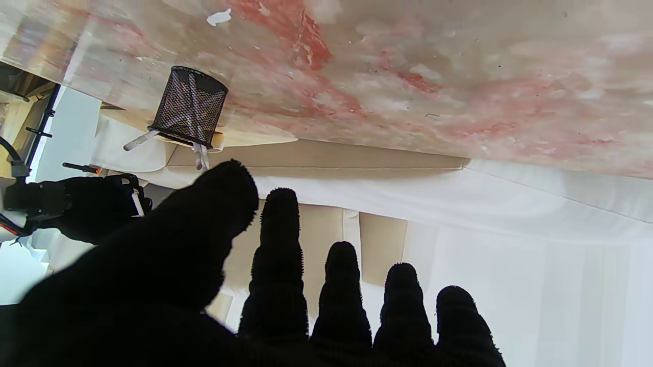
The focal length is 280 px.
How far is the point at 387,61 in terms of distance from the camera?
0.26m

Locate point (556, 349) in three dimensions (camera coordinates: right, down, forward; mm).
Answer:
(288, 207, 349)

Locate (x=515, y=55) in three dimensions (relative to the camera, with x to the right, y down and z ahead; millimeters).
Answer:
(139, -100, 208)

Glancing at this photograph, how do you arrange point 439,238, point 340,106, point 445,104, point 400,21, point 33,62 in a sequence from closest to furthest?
point 400,21, point 445,104, point 340,106, point 439,238, point 33,62

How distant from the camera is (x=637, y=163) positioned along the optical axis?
328 mm

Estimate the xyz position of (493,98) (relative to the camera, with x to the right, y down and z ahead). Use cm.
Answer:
(16.2, -8.9, 27.6)

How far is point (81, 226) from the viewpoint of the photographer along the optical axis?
0.37 metres

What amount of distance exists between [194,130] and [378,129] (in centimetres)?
28.4

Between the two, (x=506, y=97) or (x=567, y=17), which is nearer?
(x=567, y=17)

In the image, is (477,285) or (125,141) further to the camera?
(125,141)

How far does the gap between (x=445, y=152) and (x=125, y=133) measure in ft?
3.38

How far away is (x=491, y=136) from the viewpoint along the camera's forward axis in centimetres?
36.9

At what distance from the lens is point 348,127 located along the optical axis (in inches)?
18.93

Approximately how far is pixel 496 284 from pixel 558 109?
0.854 feet

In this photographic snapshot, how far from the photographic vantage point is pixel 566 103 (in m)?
0.25

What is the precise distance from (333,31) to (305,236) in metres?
0.40

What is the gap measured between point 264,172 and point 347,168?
0.580ft

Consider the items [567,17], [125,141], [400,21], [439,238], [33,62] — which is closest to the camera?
[567,17]

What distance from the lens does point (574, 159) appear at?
1.222ft

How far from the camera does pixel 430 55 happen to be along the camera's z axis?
0.23 metres

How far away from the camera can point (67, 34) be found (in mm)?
382

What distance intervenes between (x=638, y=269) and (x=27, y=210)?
73.3 centimetres

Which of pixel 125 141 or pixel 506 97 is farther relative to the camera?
pixel 125 141
